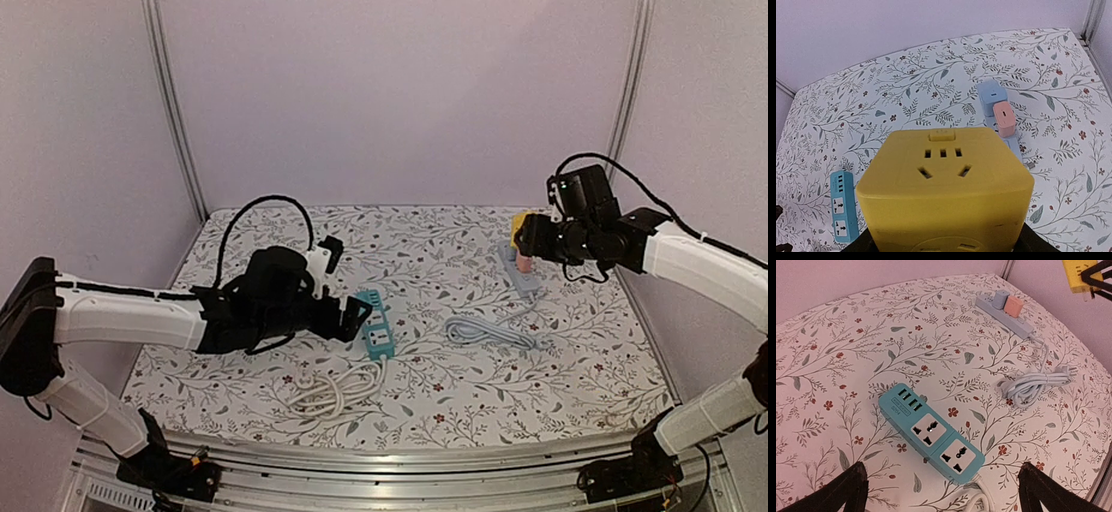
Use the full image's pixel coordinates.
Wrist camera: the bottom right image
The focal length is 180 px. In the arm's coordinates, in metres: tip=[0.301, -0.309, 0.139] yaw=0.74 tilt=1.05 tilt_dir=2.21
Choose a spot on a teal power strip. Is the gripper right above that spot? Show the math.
Teal power strip: pixel (931, 433)
Spot straight below the gripper: (925, 485)
Gap right in the image ≈ 0.003 m
Gap up in the image ≈ 0.062 m
Image right, in the arm's axes = (cos(yaw), sin(yaw)) = (cos(0.74), sin(0.74)) = (0.738, 0.674)
Image up, in the arm's axes = (-sin(yaw), cos(yaw)) = (-0.674, 0.738)
Move = gap right * image right + gap up * image up = 0.003 * (0.738, 0.674) + 0.062 * (-0.674, 0.738) = (-0.040, 0.048) m
Target = tip + move = (0.301, -0.309) + (-0.040, 0.048) = (0.261, -0.261) m
Length of the move = sqrt((-0.040)^2 + 0.048^2) = 0.062 m
Lined up (within 0.02 m)? 0.062 >= 0.02, so no
